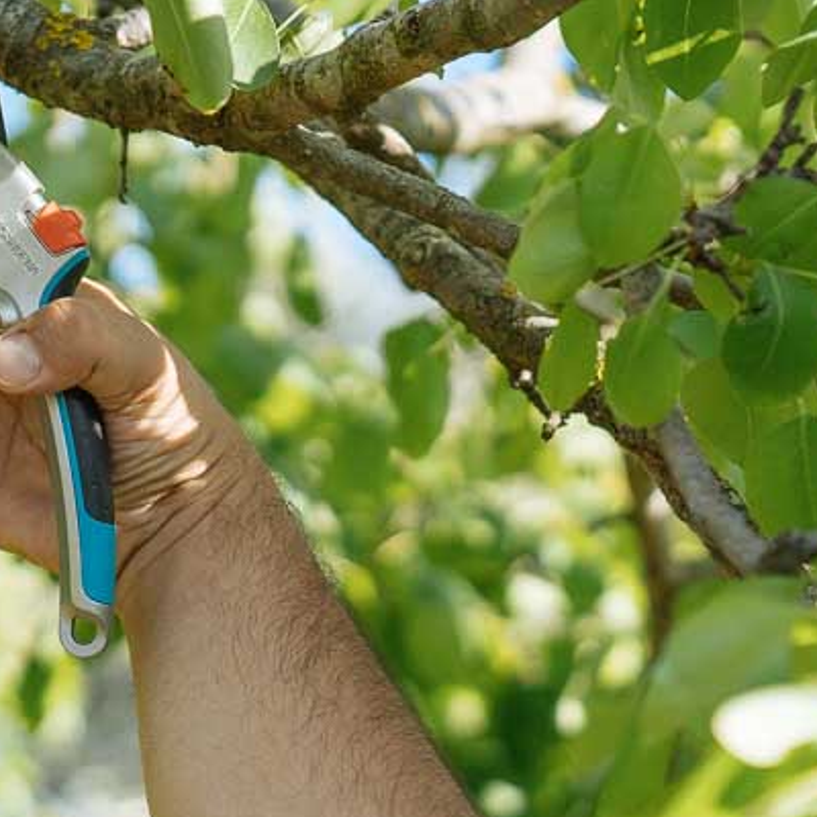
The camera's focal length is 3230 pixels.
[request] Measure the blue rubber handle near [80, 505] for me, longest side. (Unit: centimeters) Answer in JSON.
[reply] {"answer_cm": 11.7}
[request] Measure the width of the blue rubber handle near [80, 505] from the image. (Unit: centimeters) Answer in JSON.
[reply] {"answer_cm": 1.6}
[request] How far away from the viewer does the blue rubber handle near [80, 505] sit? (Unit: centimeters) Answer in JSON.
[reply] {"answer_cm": 97.1}
